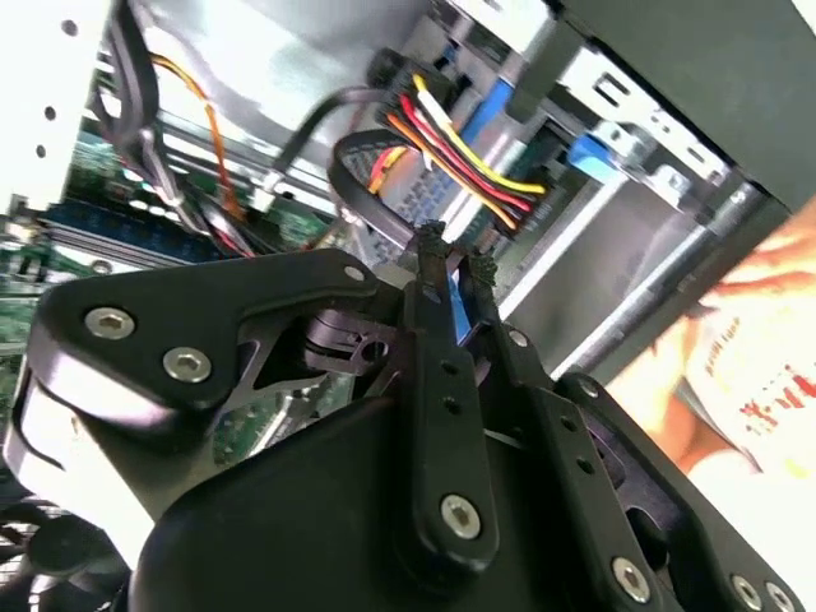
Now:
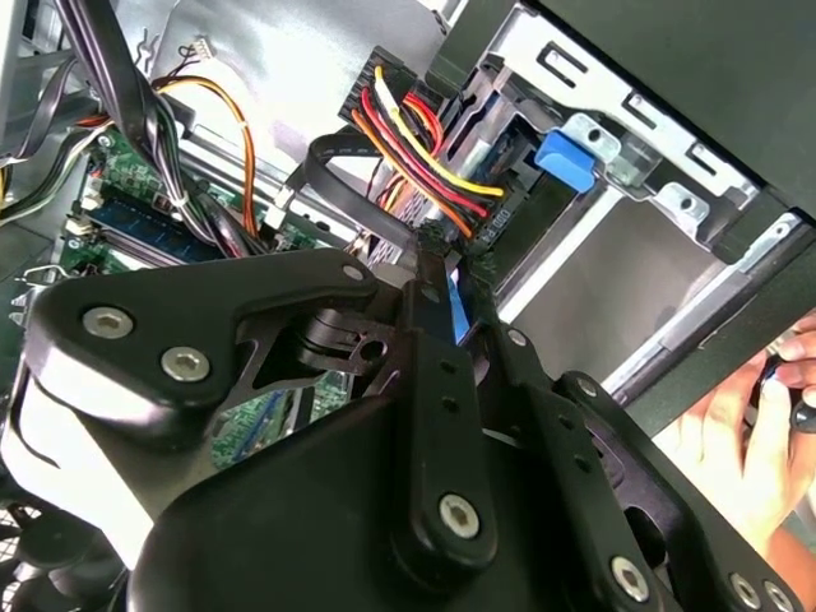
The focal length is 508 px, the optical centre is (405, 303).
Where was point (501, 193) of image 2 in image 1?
[543, 190]
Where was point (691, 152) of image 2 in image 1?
[690, 147]
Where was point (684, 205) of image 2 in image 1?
[671, 182]
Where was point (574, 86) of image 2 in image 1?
[617, 105]
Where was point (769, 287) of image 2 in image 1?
[730, 240]
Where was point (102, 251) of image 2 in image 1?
[46, 249]
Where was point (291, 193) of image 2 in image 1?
[279, 176]
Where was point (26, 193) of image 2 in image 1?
out of view
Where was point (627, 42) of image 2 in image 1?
[663, 72]
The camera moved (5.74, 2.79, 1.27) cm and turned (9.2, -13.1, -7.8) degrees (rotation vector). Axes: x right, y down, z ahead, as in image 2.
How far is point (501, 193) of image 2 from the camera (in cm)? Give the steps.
In image 1: (543, 190)
Lens distortion: small
Corrected for the turn = (543, 190) rotated by (-9.2, 13.1, 7.8) degrees = (684, 296)
Disparity in x = 684 - 501 = 183 px
Pixels from centre = 684 - 405 = 279 px
Depth = (focal length * move right - pixels from centre * move ahead) / disparity = (508 * 5.74 - 279 * 1.27) / 183 = (2915.92 - 354.33) / 183 = 2561.59 / 183 = 14.0 cm
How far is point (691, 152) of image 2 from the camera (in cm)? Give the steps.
In image 1: (690, 147)
Lens distortion: small
Corrected for the turn = (690, 147) rotated by (-9.2, 13.1, 7.8) degrees = (872, 267)
Disparity in x = 872 - 691 = 181 px
Pixels from centre = 872 - 405 = 467 px
Depth = (focal length * move right - pixels from centre * move ahead) / disparity = (508 * 5.74 - 467 * 1.27) / 181 = (2915.92 - 593.09) / 181 = 2322.83 / 181 = 12.8 cm
